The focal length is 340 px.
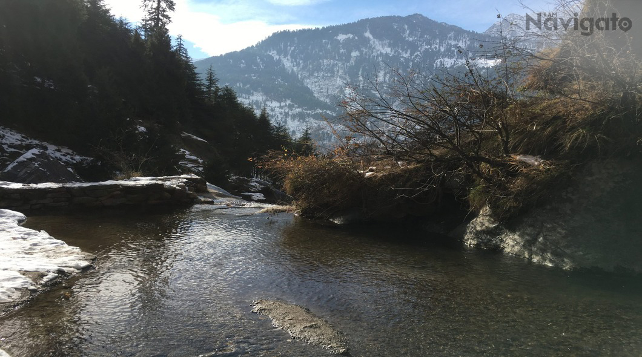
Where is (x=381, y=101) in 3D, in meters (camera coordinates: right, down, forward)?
(1.20, -1.51, 6.61)

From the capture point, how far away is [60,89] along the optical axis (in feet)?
55.1

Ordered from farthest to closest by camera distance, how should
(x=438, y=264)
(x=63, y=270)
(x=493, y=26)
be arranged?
(x=493, y=26) > (x=438, y=264) > (x=63, y=270)

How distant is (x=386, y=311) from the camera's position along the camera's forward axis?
11.2 feet

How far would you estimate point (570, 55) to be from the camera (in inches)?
203

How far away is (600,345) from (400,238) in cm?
424

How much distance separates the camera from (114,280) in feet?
12.8

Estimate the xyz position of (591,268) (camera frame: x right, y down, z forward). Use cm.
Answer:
(373, 124, 463)

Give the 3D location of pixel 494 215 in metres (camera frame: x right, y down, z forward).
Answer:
(3.18, 0.67, 6.14)

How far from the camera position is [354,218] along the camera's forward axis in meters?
8.62

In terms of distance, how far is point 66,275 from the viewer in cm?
392

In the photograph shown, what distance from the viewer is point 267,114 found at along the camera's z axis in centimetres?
4500

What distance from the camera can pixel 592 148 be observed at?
18.2ft

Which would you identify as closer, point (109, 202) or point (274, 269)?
point (274, 269)

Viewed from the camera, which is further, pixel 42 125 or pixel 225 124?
pixel 225 124

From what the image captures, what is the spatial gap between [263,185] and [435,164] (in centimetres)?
2088

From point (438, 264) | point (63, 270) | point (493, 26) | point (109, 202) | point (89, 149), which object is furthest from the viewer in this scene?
point (89, 149)

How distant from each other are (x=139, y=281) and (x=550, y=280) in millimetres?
5119

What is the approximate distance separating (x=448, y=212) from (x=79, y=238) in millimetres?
7545

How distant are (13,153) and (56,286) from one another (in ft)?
49.8

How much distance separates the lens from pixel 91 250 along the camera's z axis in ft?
16.5

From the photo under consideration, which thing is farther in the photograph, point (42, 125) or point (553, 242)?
point (42, 125)

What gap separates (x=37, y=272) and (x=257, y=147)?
118 ft
